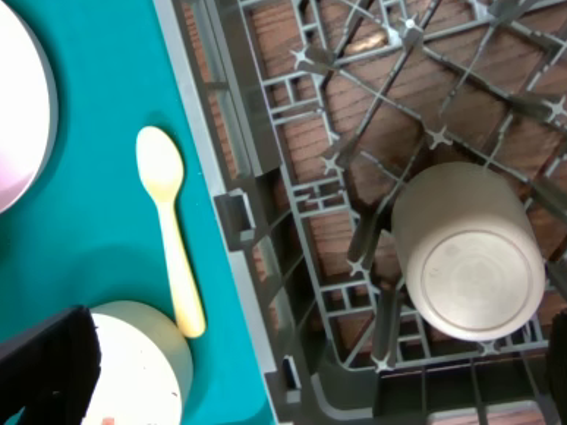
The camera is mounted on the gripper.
Prompt: Relative move from jaws to the grey dish rack @ (362, 380)?
(A) left by 27 mm, then up by 193 mm, then forward by 154 mm
(B) right by 27 mm, then up by 193 mm, then forward by 154 mm
(C) left by 27 mm, then down by 193 mm, then forward by 154 mm
(D) right by 27 mm, then down by 193 mm, then forward by 154 mm
Response: (D)

Prompt: How far forward must the end effector still travel before its fingertips draw level with the cup @ (469, 257)?
(A) 89 mm
(B) 47 mm
(C) 172 mm
(D) 24 mm
Response: (A)

Prompt: Teleop check — nudging the hand 100 mm forward, would it still be short of the yellow spoon @ (160, 167)?
(A) Yes
(B) No
Response: (A)

